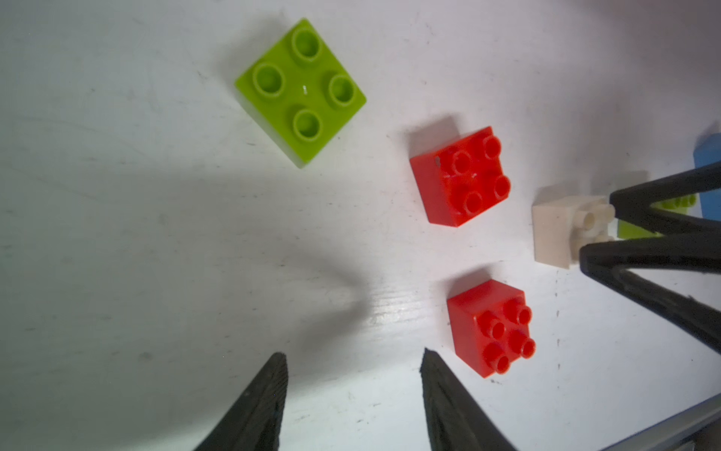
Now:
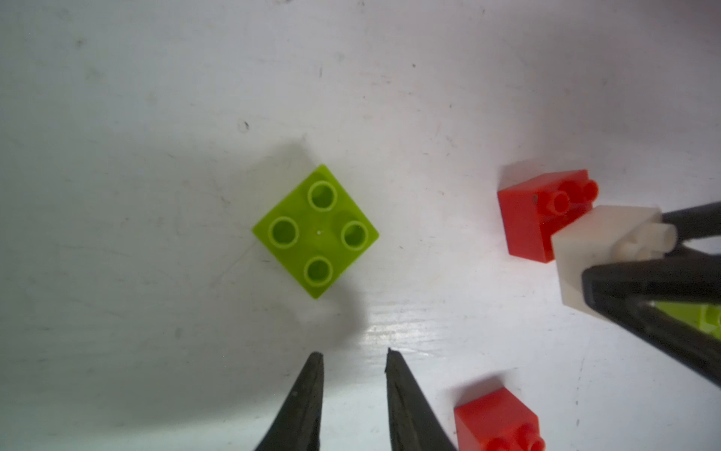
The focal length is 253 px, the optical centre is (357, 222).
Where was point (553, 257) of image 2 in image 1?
moved
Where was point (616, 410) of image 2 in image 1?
[590, 300]
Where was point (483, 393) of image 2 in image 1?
[473, 285]
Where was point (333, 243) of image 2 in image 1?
[320, 99]
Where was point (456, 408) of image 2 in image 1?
[449, 299]
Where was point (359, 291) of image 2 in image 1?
[349, 179]
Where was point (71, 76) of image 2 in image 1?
out of view
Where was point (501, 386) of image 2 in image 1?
[489, 278]
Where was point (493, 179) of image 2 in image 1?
[471, 71]
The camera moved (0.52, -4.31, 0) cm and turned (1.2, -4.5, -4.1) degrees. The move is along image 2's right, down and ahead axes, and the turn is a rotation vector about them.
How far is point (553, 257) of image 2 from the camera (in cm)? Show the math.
In image 1: it moved, so can't triangulate
Depth by eye ~ 10.9 cm
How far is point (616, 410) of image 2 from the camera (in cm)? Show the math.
In image 1: (590, 300)
Lens distortion: small, but non-square pixels can throw off triangulation
Depth by eye ~ 15.0 cm
